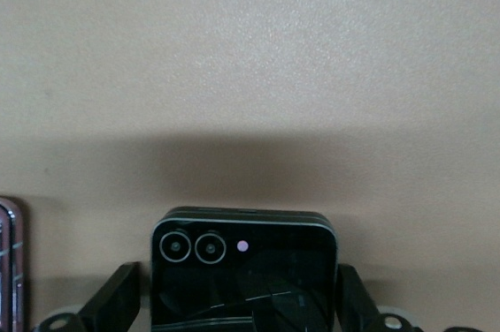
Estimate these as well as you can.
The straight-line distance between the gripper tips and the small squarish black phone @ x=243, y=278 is 3.9 centimeters.
